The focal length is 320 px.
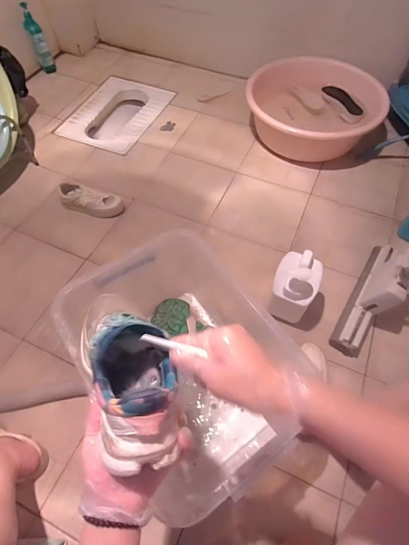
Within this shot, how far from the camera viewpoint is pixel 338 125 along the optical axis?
1317 mm

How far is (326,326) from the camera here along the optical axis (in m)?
0.92

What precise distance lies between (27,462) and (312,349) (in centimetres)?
70.2

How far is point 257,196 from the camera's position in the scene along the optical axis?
1202mm

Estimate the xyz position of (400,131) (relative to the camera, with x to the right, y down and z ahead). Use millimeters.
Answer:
(838, -602, 1357)

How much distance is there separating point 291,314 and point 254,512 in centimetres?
47.7

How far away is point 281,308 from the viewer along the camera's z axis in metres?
0.90

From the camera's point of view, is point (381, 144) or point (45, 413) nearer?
point (45, 413)

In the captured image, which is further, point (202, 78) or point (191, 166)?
point (202, 78)

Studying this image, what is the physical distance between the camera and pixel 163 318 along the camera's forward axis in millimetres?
828

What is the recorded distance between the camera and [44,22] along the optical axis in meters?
1.43

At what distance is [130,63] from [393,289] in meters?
1.59

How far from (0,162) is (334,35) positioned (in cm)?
142.4

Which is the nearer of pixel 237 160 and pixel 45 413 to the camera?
pixel 45 413

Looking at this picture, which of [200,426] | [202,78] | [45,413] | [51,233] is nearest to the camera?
[200,426]

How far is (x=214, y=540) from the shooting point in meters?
0.68

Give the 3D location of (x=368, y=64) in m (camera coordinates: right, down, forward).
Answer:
(0.675, -0.853, 1.307)

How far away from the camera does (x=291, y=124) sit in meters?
1.33

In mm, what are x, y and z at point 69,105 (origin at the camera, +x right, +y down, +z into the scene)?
(-647, -803, 1529)

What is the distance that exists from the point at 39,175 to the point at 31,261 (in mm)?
374

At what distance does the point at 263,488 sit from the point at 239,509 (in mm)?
69

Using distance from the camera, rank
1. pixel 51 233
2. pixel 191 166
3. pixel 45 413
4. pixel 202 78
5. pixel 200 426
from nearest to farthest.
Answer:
pixel 200 426, pixel 45 413, pixel 51 233, pixel 191 166, pixel 202 78

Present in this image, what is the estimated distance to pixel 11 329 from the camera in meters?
0.92
